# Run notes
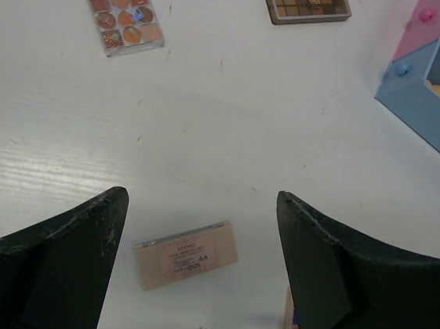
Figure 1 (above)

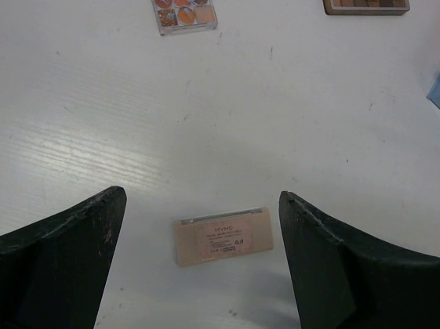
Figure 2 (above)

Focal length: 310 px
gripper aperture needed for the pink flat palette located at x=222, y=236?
about 1.7 inches
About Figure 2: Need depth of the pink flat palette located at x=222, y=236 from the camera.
about 12.5 inches
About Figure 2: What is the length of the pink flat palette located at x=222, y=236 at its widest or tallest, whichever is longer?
about 4.2 inches
